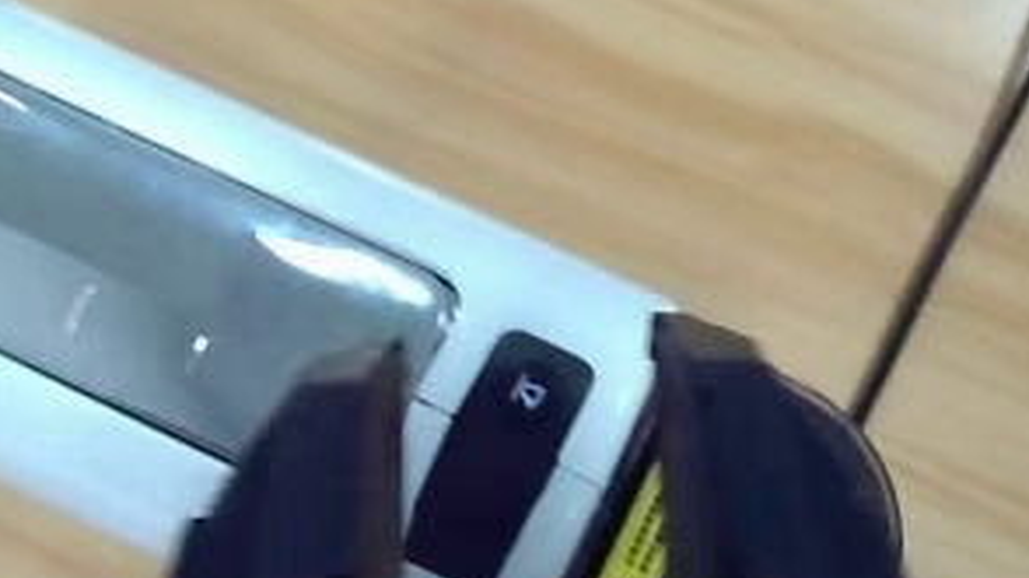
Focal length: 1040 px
Jaw opening for the black button? Answer: 20mm
Please tell me how long the black button is. Answer: 48mm
From this vantage point, how far off is the black button? Answer: 193mm
